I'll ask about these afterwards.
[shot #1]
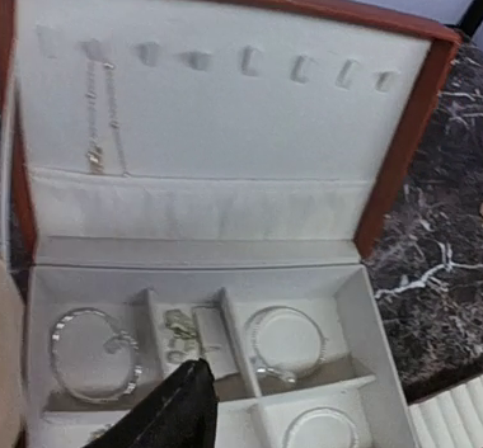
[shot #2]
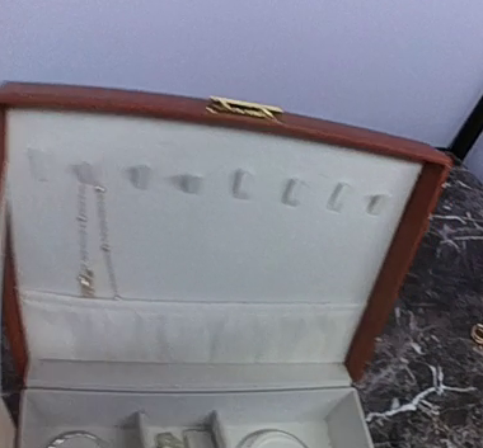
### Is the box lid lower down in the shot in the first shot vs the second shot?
no

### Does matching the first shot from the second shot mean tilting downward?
yes

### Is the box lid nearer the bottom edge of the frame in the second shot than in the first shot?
yes

